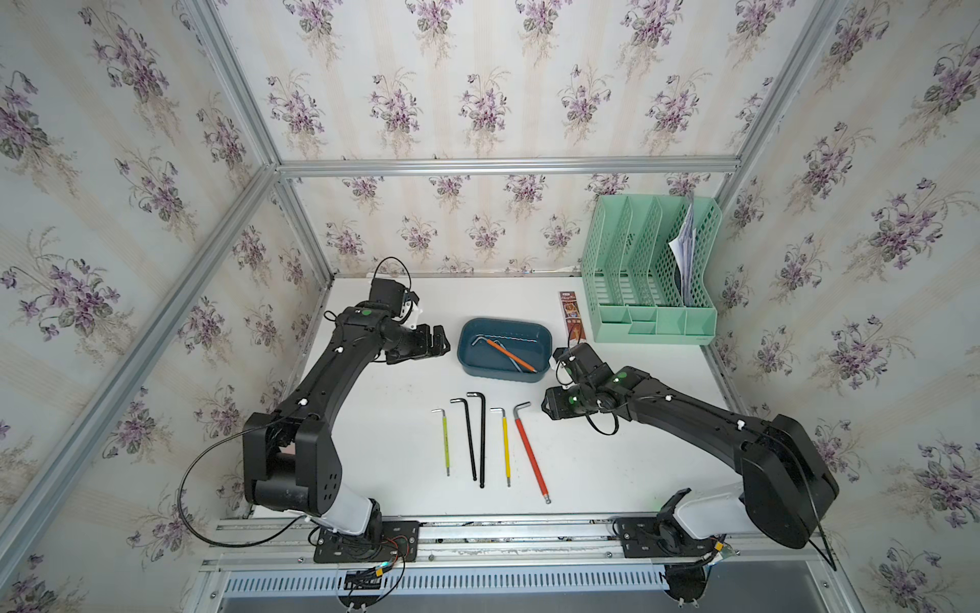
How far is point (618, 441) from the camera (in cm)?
88.8
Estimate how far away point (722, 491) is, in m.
0.558
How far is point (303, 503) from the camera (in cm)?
44.0
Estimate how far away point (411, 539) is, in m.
0.743
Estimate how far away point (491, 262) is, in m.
1.243
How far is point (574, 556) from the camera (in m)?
0.737
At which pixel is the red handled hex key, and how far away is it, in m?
(532, 460), 0.848 m
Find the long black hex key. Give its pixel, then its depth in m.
(484, 397), 0.945 m
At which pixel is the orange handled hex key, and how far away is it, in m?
(490, 341), 1.050 m
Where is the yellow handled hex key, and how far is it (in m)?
(505, 426), 0.902 m
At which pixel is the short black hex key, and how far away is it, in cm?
(463, 400), 94.5 cm
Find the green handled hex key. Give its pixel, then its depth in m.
(444, 419), 0.916 m
